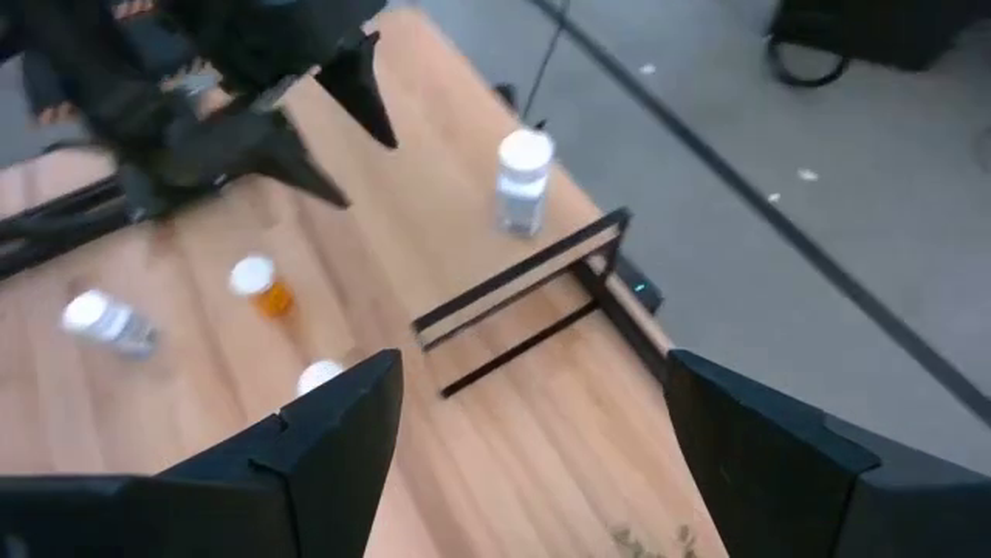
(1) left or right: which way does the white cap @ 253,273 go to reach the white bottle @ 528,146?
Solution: right
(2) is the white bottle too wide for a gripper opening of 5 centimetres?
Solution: nope
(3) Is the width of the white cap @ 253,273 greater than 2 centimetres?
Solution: yep
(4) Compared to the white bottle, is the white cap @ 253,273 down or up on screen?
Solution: down
